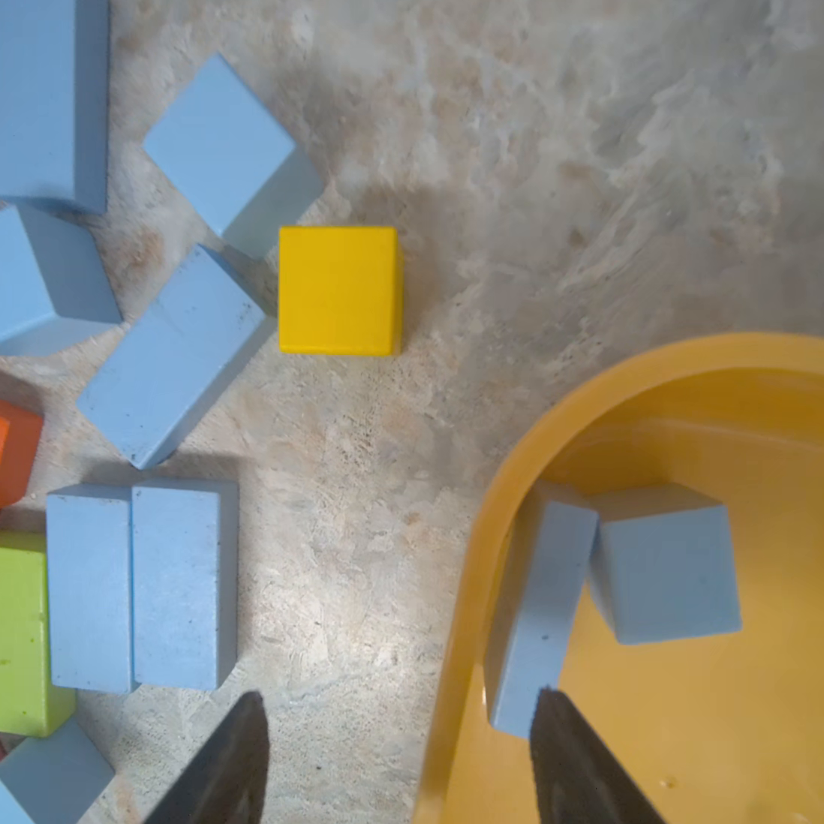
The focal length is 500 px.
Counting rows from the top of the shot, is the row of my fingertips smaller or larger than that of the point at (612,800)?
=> smaller
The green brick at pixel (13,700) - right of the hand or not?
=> no
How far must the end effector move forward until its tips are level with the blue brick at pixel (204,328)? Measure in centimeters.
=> roughly 8.2 centimeters
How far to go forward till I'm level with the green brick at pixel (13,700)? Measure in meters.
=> roughly 0.049 meters
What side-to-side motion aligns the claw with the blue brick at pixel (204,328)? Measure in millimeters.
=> left by 60 millimeters
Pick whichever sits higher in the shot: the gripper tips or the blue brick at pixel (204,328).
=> the blue brick at pixel (204,328)
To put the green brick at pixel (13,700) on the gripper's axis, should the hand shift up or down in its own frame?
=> down
